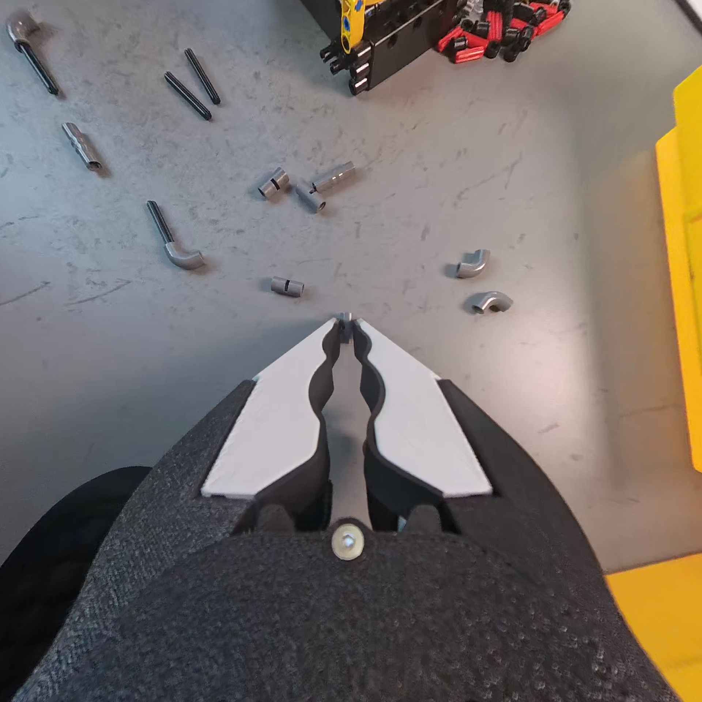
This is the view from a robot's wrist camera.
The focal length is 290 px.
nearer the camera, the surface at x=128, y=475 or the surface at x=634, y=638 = surface at x=634, y=638
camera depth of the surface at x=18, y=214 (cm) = 15.5
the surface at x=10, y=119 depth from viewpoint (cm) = 15.6
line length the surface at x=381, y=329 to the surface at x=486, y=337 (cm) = 5.9
